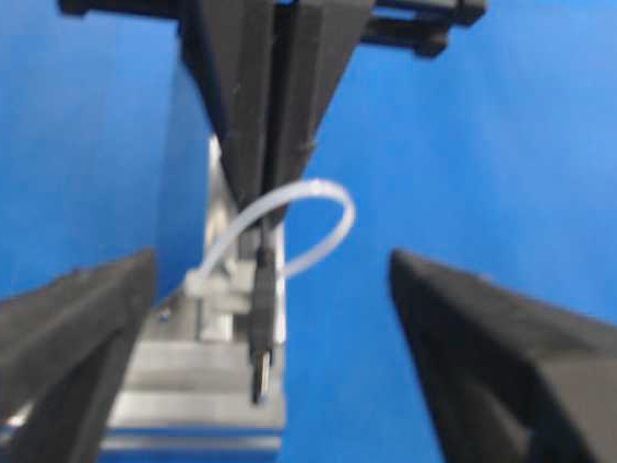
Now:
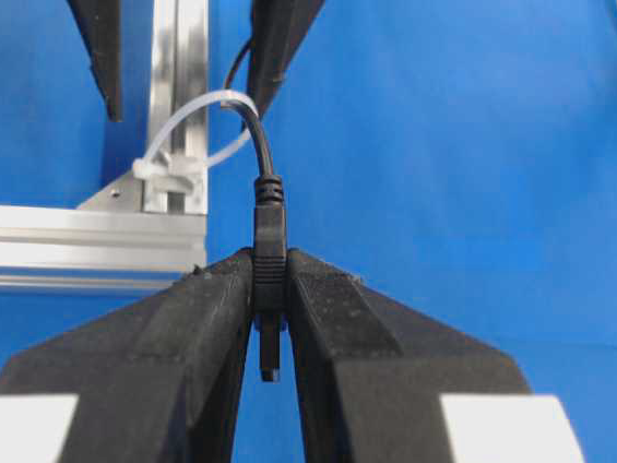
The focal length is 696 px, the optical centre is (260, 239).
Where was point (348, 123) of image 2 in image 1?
[460, 213]
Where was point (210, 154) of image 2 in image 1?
[287, 260]
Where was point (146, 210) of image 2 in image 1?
[203, 338]
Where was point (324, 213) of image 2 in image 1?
hidden
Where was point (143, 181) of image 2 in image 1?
[199, 300]
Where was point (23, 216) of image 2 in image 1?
hidden
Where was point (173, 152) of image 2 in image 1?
[239, 260]
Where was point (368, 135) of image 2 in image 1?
[486, 227]
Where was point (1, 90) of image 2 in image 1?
[31, 189]
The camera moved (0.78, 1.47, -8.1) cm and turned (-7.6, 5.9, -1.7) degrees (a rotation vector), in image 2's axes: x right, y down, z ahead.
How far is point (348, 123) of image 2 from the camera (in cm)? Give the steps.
In image 1: (460, 213)
Lens distortion: small
Without the rotation = (460, 213) rotated by (7.6, -5.9, 1.7) degrees = (388, 126)
Disparity in x = 388 − 348 = 40 px
Pixels from centre = 388 − 260 = 128 px
Depth = (focal length × move right − pixels from centre × move ahead) / disparity = (696 × 0.78 − 128 × (-8.1)) / 40 = (542.88 − (-1036.8)) / 40 = 1579.68 / 40 = 39.5 cm
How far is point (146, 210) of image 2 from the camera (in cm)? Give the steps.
In image 1: (203, 338)
Lens distortion: small
Without the rotation = (203, 338) rotated by (7.6, -5.9, 1.7) degrees = (129, 243)
Disparity in y = 243 − 210 = 33 px
Pixels from centre = 243 − 239 = 4 px
Depth = (focal length × move down − pixels from centre × move ahead) / disparity = (696 × 1.47 − 4 × (-8.1)) / 33 = (1023.12 − (-32.4)) / 33 = 1055.52 / 33 = 32.0 cm
